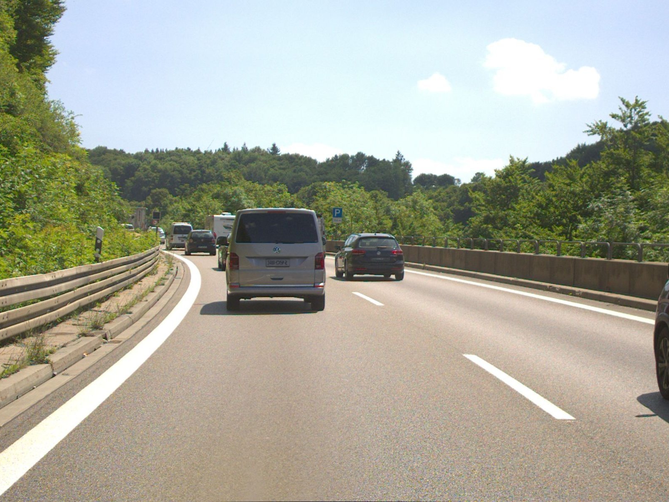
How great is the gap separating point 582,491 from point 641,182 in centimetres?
5349

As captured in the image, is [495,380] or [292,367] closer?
[495,380]

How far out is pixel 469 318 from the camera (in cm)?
2481

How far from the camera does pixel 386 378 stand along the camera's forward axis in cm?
1496

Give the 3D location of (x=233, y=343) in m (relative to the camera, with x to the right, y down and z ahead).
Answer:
(-1.36, 1.23, 19.23)

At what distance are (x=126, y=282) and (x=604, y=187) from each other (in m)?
36.1

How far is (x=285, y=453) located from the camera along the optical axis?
32.3 feet

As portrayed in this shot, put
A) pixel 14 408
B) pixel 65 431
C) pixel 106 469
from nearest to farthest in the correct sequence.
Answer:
1. pixel 106 469
2. pixel 65 431
3. pixel 14 408

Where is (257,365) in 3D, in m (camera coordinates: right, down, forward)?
(-0.86, 1.28, 16.04)

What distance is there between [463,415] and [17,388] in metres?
3.95

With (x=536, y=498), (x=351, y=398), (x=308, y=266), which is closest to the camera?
(x=536, y=498)

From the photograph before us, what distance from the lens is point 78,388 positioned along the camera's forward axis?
13.7 meters

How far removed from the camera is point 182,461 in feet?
30.9

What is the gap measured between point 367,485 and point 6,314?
26.7 ft

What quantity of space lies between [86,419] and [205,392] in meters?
2.12

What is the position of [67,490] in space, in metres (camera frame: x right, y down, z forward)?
(-1.58, 1.40, 8.45)

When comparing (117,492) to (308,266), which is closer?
(117,492)

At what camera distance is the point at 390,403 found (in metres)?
12.6

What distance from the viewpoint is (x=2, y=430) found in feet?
35.8

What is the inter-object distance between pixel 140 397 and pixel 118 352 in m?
4.80

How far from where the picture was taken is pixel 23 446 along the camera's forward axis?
998 cm

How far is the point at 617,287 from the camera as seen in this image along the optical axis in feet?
109

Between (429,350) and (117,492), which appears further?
(429,350)
